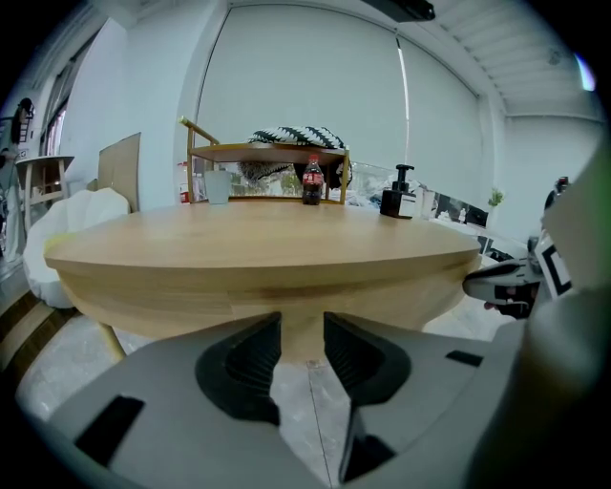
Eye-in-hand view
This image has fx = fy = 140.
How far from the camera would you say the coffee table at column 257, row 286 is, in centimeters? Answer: About 8.0 cm.
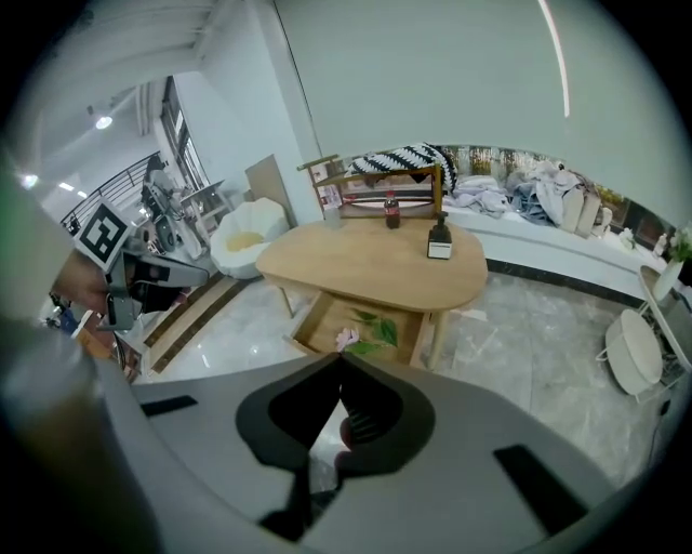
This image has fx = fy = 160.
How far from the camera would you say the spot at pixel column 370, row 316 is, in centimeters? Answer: About 49.3 cm.
